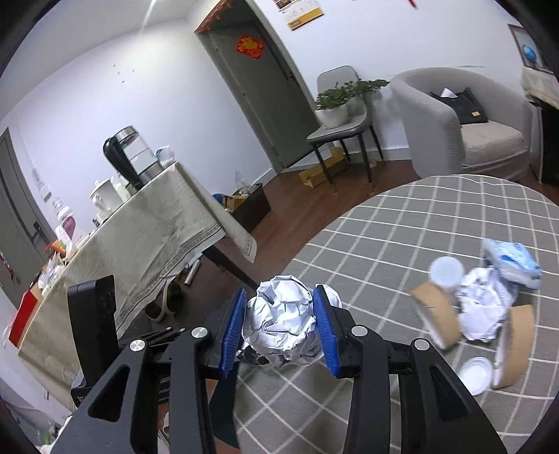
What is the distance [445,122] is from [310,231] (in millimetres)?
958

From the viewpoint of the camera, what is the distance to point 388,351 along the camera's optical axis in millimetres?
66

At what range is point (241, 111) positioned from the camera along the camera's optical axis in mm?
2095

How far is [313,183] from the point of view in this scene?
67.91 inches

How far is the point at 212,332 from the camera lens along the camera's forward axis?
0.258 feet

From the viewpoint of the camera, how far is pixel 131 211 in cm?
52.1

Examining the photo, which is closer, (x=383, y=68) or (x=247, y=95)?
(x=383, y=68)

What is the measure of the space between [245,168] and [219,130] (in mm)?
518

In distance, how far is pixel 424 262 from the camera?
195 mm

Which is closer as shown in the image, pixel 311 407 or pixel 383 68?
pixel 311 407

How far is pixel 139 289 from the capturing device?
21.80 inches

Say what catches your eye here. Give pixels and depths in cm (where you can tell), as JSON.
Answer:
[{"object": "grey armchair", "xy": [472, 126]}, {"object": "white lid", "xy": [477, 375]}, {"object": "cloth-covered side table", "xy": [140, 231], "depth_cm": 54.6}, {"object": "white cup", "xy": [447, 271], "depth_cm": 16.0}, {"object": "blue-white tissue pack", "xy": [514, 262]}, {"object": "crumpled silver foil ball", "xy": [281, 325], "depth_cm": 10.8}]

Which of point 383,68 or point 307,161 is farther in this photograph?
point 307,161

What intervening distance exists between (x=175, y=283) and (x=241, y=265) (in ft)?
1.75

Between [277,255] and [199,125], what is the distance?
153.6 cm

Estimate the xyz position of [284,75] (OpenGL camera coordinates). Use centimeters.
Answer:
(7.2, 199.9, -213.9)

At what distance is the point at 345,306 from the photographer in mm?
208

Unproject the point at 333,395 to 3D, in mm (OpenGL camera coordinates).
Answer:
(45, -135, -139)
